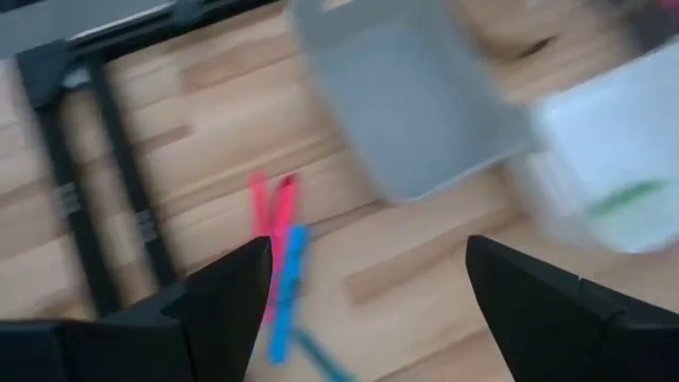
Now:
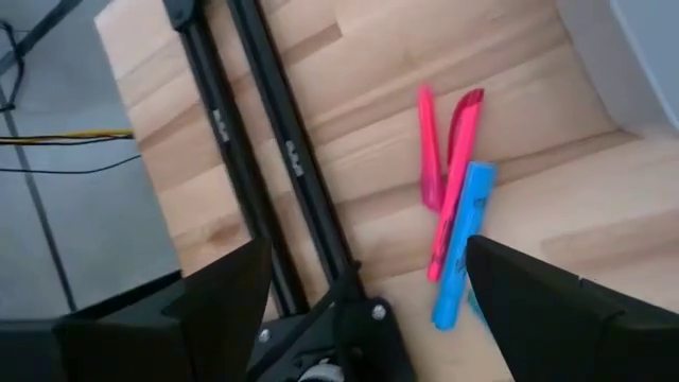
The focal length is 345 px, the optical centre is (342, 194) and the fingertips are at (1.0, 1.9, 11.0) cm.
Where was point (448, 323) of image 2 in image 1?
[281, 356]
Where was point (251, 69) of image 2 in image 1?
[108, 152]
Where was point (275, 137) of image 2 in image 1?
[126, 210]
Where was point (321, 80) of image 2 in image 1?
[172, 165]
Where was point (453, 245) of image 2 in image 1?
[281, 289]
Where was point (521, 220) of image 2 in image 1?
[327, 264]
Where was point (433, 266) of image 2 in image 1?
[268, 308]
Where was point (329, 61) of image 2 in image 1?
[179, 151]
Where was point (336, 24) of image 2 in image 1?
[185, 127]
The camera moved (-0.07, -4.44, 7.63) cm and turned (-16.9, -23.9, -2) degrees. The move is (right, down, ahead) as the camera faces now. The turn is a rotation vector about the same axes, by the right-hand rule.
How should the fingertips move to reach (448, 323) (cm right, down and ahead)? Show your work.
Match in image 1: (281, 356)
Lens distortion: small
Without the rotation = (281, 356) rotated by (16.9, 23.9, 2) degrees = (424, 244)
Parallax in y = 244 - 323 = -79 px
Pixels from centre = 244 - 194 = 50 px
Depth = (focal length * move down - pixels from centre * move ahead) / parallax = (345 * (-4.44) - 50 * 7.63) / (-79) = (-1531.8 - 381.5) / (-79) = -1913.3 / (-79) = 24.2 cm
Right of the camera = (x - centre x) * depth / focal length = (448 - 342) * 24.2 / 345 = 7.4 cm
Down from the camera = (y - centre y) * depth / focal length = (323 - 194) * 24.2 / 345 = 9.0 cm
From the fingertips = (right, down, depth) - fingertips = (7.4, 9.0, 24.2) - (1.0, 1.9, 11.0) = (6.4, 7.1, 13.2) cm
Would the fingertips close on that exact spot? no
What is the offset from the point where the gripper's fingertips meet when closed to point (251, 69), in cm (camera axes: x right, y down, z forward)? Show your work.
Match in image 1: (108, 152)
Lens distortion: small, but there's too little parallax to triangulate reliably
Estimated depth ~ 27.7 cm
Right of the camera = (x - centre x) * depth / focal length = (251 - 342) * 27.7 / 345 = -7.3 cm
Down from the camera = (y - centre y) * depth / focal length = (69 - 194) * 27.7 / 345 = -10.0 cm
From the fingertips = (right, down, depth) - fingertips = (-7.3, -10.0, 27.7) - (1.0, 1.9, 11.0) = (-8.3, -11.9, 16.7) cm
Would the fingertips close on that exact spot? no
